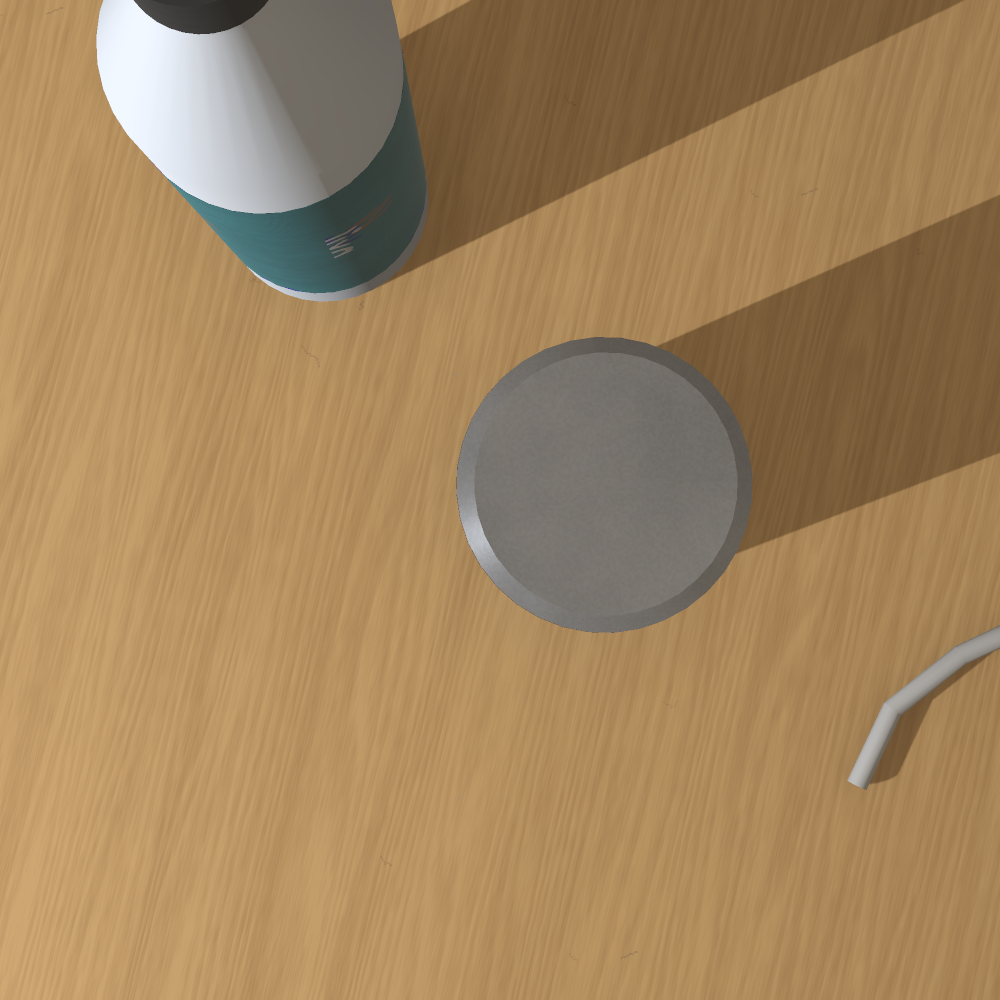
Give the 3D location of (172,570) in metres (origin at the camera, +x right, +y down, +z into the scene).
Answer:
(-0.100, 0.022, 0.429)

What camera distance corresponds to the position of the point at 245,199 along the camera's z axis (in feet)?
0.992

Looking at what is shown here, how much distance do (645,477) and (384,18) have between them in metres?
0.112

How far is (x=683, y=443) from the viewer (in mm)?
308

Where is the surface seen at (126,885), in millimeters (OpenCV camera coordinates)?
(-114, 117, 426)

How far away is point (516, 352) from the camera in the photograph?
43.1 cm

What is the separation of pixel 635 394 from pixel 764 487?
0.438 ft

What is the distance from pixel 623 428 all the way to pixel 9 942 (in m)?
0.259

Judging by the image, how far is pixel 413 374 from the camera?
0.431m

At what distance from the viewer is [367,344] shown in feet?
1.414

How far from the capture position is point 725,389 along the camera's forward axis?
0.431m

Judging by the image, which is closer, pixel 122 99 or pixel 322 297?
pixel 122 99

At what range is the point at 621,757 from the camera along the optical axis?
0.427m

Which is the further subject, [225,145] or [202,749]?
[202,749]

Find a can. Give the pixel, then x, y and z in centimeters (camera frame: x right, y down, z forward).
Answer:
(604, 484), at (2.3, -0.3, 30.8)

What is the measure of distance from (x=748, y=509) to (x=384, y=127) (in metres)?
0.117

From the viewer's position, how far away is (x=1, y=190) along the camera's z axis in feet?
1.417

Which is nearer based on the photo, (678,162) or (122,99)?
(122,99)
